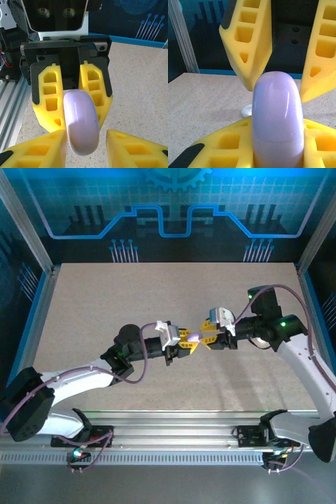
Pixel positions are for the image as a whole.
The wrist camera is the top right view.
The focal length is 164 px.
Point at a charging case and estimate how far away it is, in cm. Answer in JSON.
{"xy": [278, 114], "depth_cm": 5.6}
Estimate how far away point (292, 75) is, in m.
0.698
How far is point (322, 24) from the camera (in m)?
0.093
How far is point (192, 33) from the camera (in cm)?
73.0
